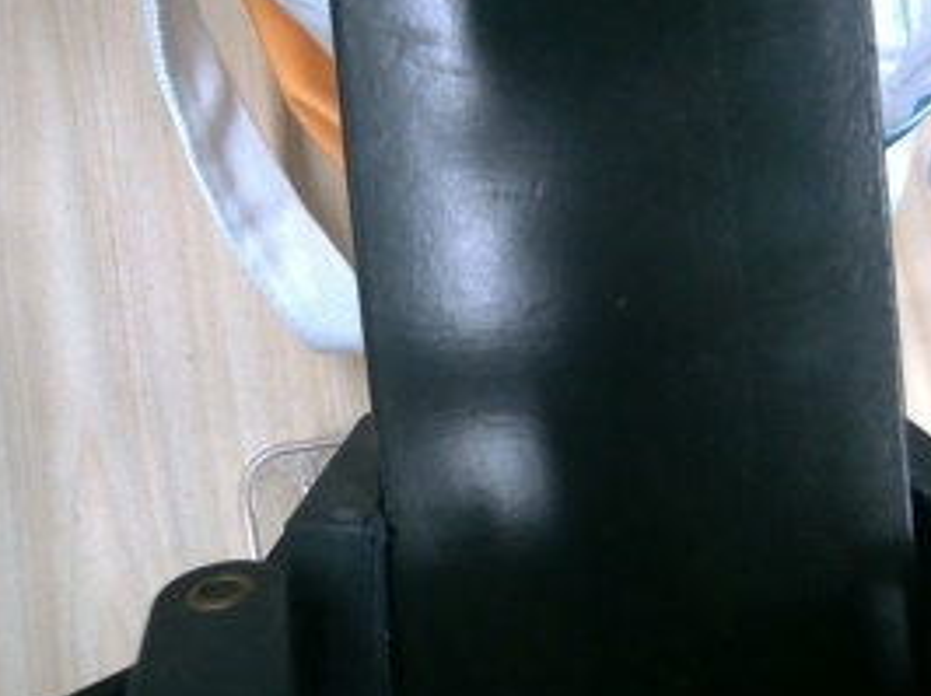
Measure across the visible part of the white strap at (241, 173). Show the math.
Physical span ≈ 2.1 cm
Edge pixels: (205, 194), (272, 156)
Span in the image = √((272 - 205)² + (194 - 156)²) = 77 px
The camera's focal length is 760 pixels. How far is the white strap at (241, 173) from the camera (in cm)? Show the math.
Depth = focal length × physical span / span in the image = 760 × 2.1 / 77 = 20.7 cm
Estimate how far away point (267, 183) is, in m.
0.20
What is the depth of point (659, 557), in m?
0.07
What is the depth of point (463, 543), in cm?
7.3
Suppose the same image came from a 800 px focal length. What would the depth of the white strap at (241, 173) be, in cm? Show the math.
Depth = focal length × physical span / span in the image = 800 × 2.1 / 77 = 21.8 cm
